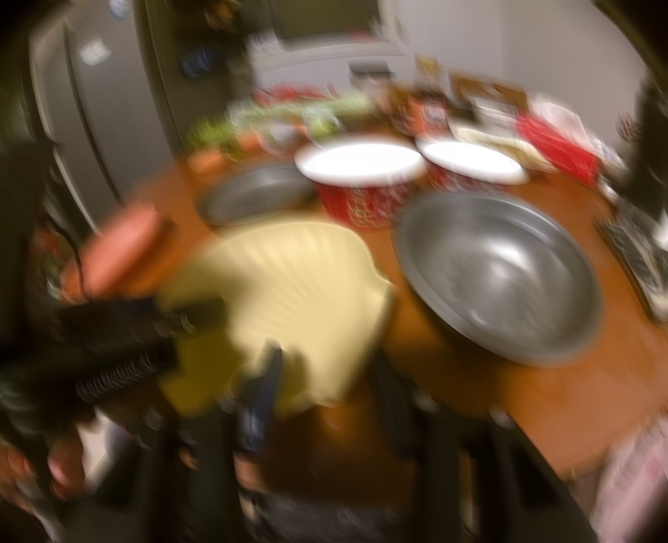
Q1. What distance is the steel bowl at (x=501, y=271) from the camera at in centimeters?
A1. 16.7

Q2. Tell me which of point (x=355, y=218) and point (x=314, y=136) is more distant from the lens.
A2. point (x=314, y=136)

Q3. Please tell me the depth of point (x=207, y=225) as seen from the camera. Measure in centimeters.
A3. 24.1

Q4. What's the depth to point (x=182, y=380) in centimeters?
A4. 11.8

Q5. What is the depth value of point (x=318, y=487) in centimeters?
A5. 9.0

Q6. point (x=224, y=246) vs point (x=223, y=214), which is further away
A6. point (x=223, y=214)

